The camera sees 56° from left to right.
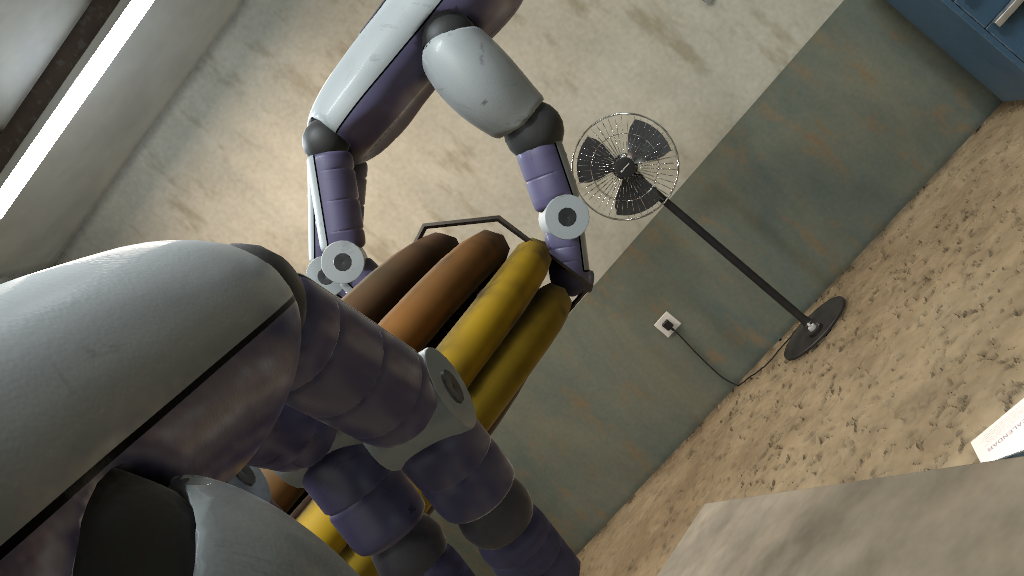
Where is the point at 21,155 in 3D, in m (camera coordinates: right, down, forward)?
(-1.672, -0.452, 3.264)

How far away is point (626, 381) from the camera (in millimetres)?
4202

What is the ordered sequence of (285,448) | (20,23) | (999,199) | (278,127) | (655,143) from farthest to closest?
(278,127) > (655,143) > (999,199) > (20,23) > (285,448)

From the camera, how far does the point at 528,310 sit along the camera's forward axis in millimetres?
343

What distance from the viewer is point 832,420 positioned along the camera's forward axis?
3003 millimetres

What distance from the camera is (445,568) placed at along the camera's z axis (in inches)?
7.61

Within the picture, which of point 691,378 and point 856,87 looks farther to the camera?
point 691,378

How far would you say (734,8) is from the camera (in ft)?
12.826

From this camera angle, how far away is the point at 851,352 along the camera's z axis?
10.739 ft

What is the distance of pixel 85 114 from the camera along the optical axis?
367.4 cm

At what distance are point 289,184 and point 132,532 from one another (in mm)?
4299

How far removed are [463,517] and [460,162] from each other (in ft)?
13.141

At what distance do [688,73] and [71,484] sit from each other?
13.362ft

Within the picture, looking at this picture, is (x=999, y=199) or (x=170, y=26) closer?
(x=999, y=199)

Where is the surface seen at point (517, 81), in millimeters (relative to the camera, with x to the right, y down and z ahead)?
(2, -82, 380)

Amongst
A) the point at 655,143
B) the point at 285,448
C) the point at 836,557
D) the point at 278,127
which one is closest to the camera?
the point at 285,448

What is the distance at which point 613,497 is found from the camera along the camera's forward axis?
4293 millimetres

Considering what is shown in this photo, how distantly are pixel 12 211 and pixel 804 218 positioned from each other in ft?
10.450

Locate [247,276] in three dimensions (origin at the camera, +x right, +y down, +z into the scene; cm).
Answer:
(-3.3, -0.1, 11.9)

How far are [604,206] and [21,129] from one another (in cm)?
223.7

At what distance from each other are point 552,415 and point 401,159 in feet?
4.300

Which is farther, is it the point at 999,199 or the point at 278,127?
the point at 278,127

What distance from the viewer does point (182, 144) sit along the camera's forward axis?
426.8 centimetres
